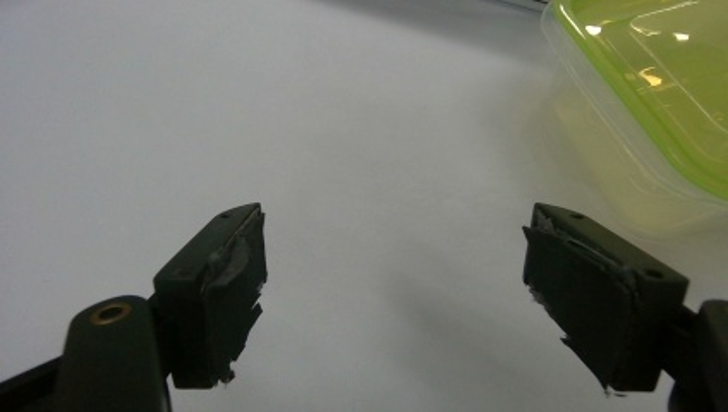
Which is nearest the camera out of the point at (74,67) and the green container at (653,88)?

green container at (653,88)

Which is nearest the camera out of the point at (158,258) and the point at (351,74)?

point at (158,258)

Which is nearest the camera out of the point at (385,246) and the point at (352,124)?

point at (385,246)

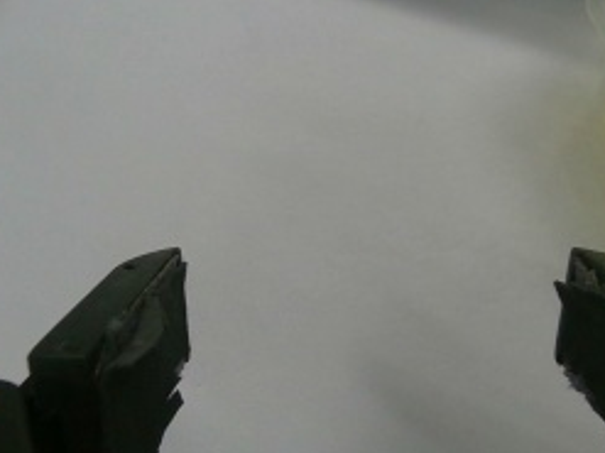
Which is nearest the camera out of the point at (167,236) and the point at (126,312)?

point at (126,312)

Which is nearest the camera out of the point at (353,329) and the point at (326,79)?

point at (353,329)

